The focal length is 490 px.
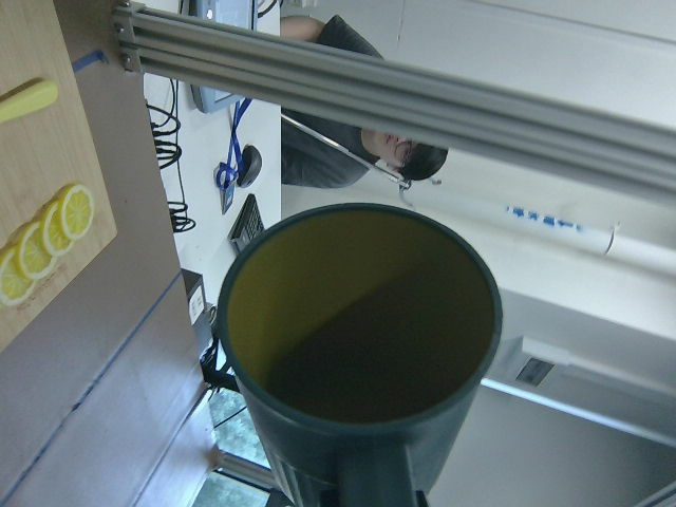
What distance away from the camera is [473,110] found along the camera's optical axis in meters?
0.468

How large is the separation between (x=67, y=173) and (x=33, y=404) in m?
0.277

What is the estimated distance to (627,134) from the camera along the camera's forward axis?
444mm

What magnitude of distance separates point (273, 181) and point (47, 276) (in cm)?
101.1

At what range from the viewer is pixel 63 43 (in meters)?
0.445

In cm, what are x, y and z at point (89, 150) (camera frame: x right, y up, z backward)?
(-26.3, 11.2, -51.8)

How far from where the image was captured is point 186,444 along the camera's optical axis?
3.686ft

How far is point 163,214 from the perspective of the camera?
2.381 feet

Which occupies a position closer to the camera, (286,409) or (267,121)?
(286,409)

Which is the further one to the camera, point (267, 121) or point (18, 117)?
point (267, 121)

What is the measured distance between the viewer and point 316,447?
0.130 m

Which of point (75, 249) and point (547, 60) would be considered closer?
point (75, 249)

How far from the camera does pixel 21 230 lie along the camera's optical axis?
1.507 ft

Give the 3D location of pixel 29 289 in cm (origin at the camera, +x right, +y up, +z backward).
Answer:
(-30.5, -3.3, -48.4)

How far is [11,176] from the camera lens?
16.97 inches

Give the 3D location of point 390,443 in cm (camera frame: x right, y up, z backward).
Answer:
(1.4, -4.9, -12.9)

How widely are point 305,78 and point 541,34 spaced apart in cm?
206.6

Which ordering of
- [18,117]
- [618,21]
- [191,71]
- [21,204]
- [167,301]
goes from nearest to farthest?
1. [18,117]
2. [21,204]
3. [191,71]
4. [167,301]
5. [618,21]

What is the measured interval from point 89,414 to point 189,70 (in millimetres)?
490

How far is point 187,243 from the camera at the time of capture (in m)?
1.056

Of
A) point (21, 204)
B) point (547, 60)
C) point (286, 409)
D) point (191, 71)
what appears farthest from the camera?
point (547, 60)

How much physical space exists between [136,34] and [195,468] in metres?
1.075

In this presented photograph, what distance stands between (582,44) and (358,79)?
2090 millimetres
